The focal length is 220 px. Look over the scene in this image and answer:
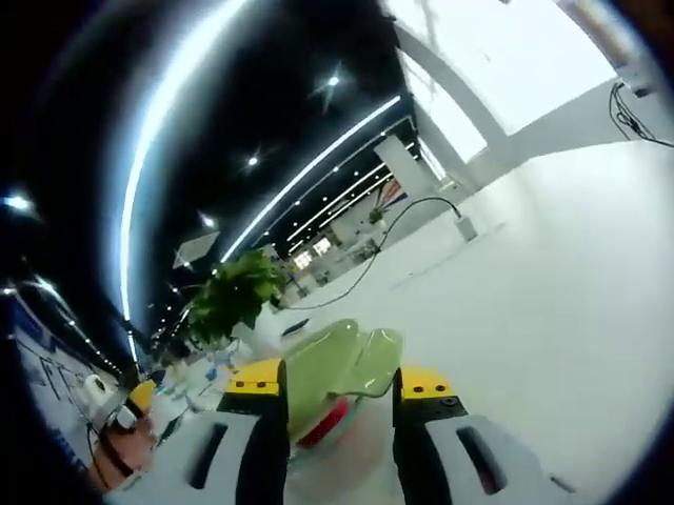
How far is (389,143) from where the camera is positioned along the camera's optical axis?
4913 millimetres

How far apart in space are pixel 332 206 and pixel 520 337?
557.6 centimetres

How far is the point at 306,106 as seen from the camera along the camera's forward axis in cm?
257.1

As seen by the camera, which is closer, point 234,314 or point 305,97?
point 234,314

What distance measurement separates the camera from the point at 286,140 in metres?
3.038

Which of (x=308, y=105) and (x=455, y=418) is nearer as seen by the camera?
(x=455, y=418)

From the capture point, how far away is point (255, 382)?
0.079m

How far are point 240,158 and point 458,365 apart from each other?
3.471 m

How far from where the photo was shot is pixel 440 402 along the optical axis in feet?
0.222

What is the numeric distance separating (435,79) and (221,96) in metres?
2.415

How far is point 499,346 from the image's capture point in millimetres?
146

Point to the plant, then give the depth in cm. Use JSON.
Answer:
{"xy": [234, 295], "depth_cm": 55.1}

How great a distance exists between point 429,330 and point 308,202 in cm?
566.3

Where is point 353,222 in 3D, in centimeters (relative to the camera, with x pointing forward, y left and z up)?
(542.0, -7.1, 92.8)

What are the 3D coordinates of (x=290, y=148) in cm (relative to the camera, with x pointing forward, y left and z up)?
(329.4, 100.7, 186.4)

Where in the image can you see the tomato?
(324, 423)

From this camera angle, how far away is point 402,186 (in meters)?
4.976

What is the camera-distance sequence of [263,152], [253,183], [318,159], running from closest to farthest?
1. [263,152]
2. [253,183]
3. [318,159]

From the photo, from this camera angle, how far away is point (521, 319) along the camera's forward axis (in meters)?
0.151
